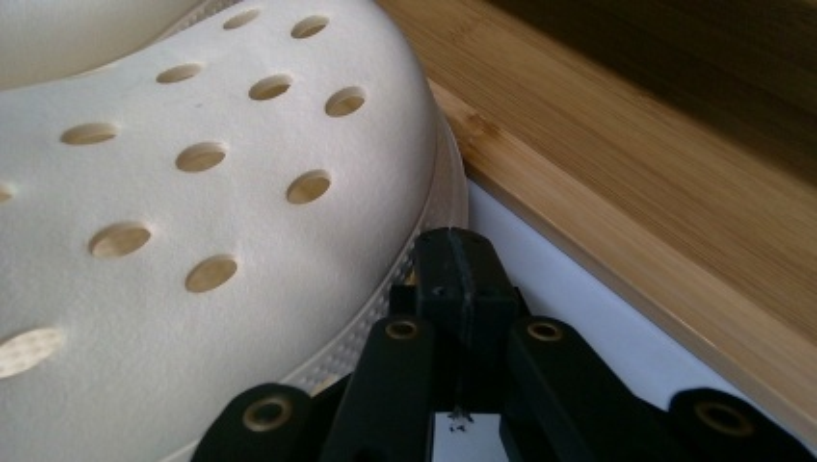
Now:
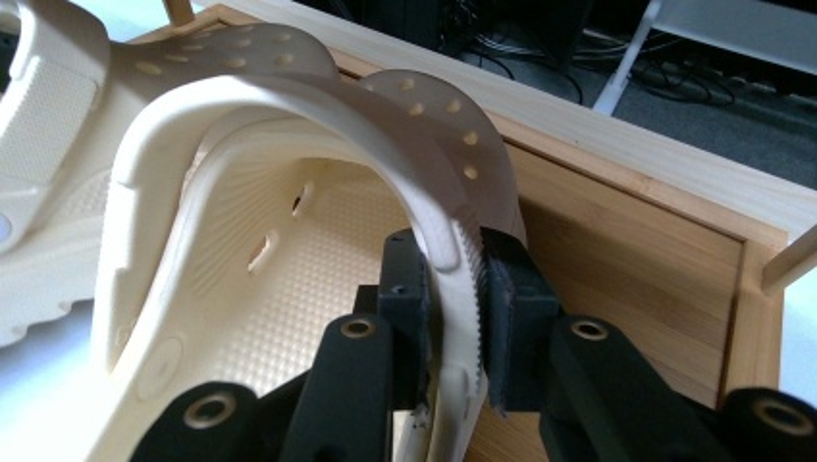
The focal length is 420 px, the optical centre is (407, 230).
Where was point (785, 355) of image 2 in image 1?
out of view
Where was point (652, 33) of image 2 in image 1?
out of view
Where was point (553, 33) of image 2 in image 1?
out of view
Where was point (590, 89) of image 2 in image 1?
out of view
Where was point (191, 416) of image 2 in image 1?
on the gripper
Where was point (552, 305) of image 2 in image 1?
on the gripper
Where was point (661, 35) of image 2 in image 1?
out of view
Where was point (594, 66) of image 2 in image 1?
out of view
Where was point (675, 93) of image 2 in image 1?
out of view
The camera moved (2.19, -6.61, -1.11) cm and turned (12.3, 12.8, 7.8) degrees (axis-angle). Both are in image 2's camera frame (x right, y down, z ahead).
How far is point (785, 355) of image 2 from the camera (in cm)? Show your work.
In image 1: out of view, so can't triangulate
Estimated depth ≈ 20.3 cm
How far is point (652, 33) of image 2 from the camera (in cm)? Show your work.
In image 1: out of view, so can't triangulate
Estimated depth ≈ 185.8 cm
